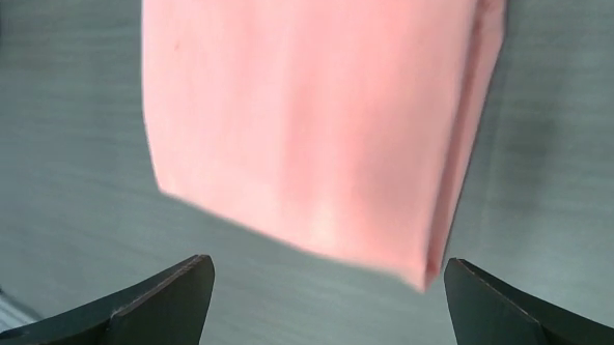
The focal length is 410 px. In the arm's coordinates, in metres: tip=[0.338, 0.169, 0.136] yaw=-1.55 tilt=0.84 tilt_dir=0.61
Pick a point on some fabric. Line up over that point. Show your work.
Fabric: at (314, 97)
Going straight down, the gripper lands at: (419, 218)
Gap right in the picture ≈ -0.072 m
Gap up in the picture ≈ 0.069 m
Picture right, in the arm's axes = (cos(yaw), sin(yaw)) = (cos(-1.55), sin(-1.55)) = (0.021, -1.000)
Picture up, in the arm's axes = (-sin(yaw), cos(yaw)) = (1.000, 0.021)
Move = gap right × picture right + gap up × picture up = -0.072 × (0.021, -1.000) + 0.069 × (1.000, 0.021) = (0.067, 0.073) m
Target = tip + move = (0.338, 0.169) + (0.067, 0.073) = (0.405, 0.242) m
Distance to move = √(0.067² + 0.073²) = 0.099 m
Lined up before moving (within 0.02 m)? 0.099 ≥ 0.02, so no
